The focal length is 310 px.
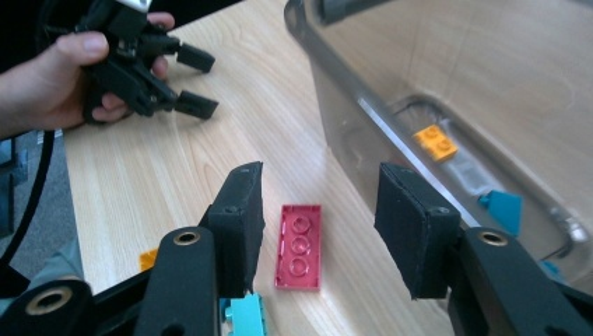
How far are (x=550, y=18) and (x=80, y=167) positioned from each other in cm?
41.7

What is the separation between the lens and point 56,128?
326mm

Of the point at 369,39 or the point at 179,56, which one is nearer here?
the point at 369,39

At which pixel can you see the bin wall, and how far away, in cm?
(350, 126), 20.4 cm

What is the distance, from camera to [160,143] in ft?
1.04

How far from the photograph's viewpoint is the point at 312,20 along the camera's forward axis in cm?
21.1

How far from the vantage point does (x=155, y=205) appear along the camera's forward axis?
0.28 metres

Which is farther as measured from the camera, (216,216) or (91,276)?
(91,276)

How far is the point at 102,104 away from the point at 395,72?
11.61 inches

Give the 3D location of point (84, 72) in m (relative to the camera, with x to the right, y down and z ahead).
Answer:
(-0.188, -0.085, 0.269)

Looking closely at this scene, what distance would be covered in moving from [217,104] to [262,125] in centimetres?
5.2

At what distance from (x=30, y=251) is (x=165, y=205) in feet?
3.57

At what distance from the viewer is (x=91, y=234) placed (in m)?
0.27

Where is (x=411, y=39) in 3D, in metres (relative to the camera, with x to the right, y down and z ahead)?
(0.102, -0.112, 0.266)

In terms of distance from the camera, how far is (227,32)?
0.42 m

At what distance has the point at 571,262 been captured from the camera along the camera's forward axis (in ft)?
0.67

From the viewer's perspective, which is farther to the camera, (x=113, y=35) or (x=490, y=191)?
(x=113, y=35)

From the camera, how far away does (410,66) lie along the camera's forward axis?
28.8 cm

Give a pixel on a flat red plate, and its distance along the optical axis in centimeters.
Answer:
[301,237], 22.8 centimeters
